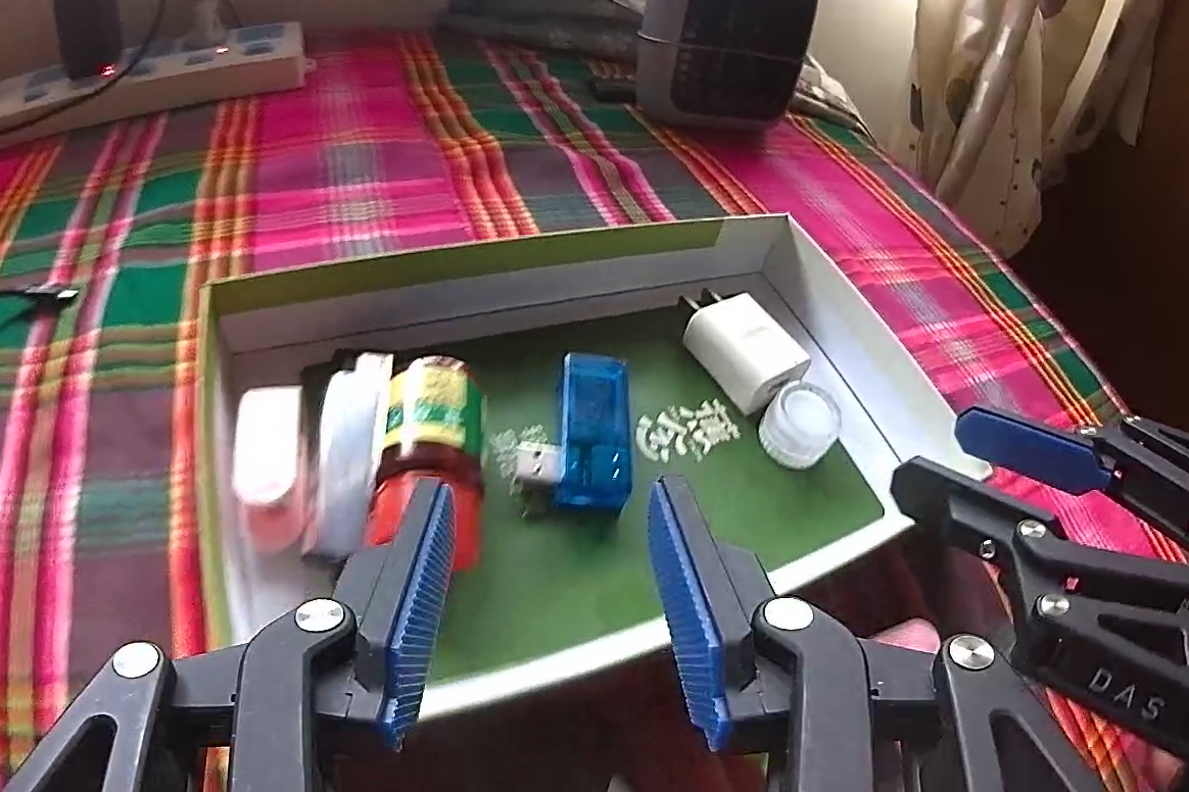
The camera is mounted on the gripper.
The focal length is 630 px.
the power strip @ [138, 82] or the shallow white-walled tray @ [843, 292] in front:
the shallow white-walled tray
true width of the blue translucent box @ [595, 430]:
2 cm
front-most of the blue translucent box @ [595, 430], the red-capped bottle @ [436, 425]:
the red-capped bottle
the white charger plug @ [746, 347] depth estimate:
22 cm
